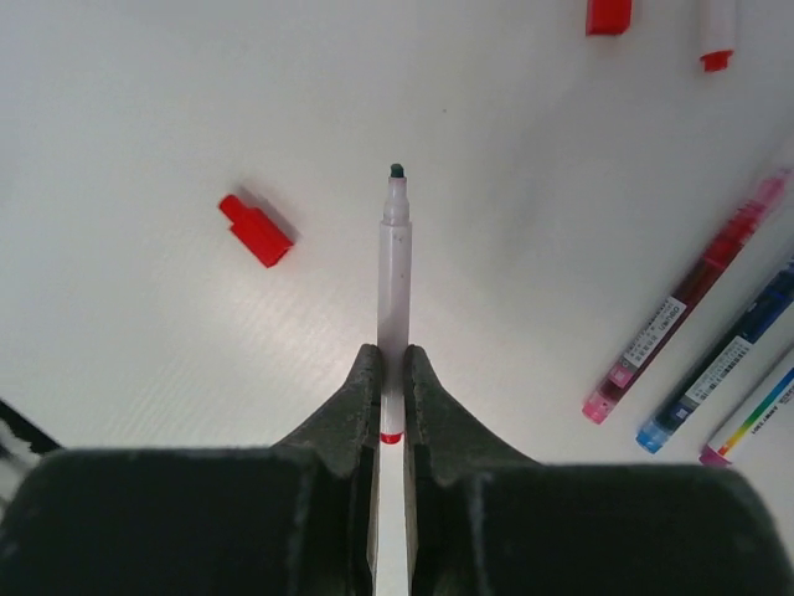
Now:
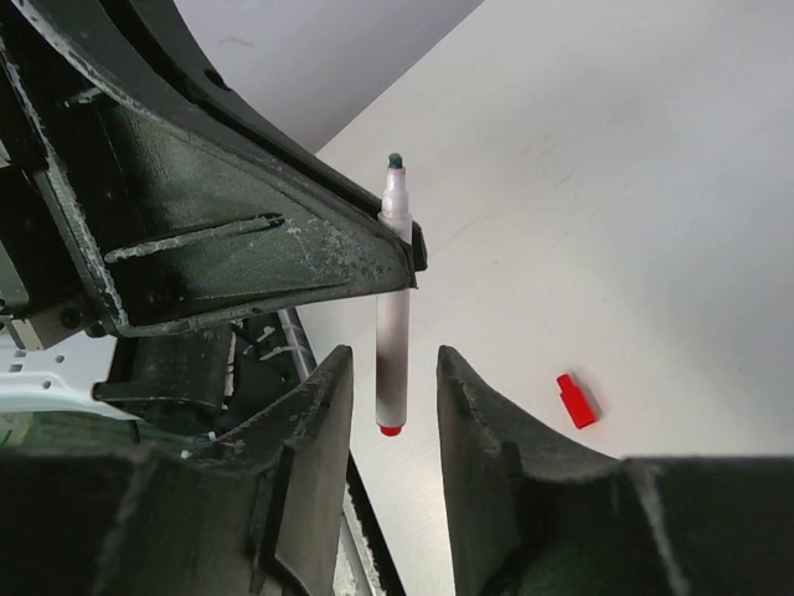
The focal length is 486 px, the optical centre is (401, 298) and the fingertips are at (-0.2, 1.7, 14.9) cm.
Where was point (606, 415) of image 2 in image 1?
[301, 237]
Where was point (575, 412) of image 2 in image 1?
[258, 248]
